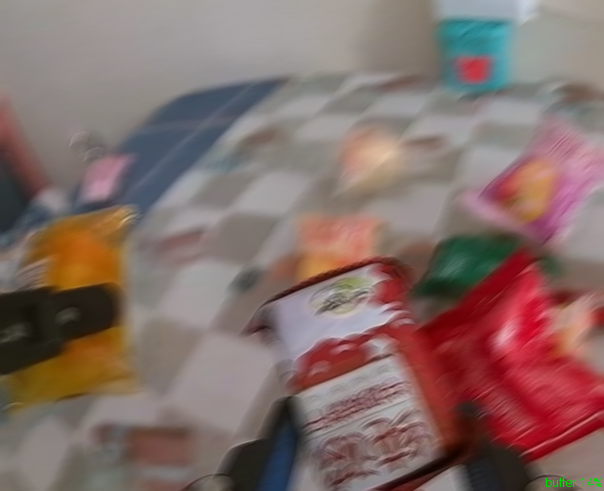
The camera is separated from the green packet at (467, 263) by 230 millimeters.
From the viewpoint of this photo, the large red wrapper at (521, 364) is 144 millimeters away.
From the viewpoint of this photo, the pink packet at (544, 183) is 199 millimeters away.
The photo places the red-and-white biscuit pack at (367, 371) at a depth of 104 millimeters.
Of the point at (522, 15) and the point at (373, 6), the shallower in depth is the point at (522, 15).
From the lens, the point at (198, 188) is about 451 millimeters away.
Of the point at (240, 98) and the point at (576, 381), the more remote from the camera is the point at (240, 98).
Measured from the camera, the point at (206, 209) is 412 millimeters away.
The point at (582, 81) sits 414 millimeters from the camera.
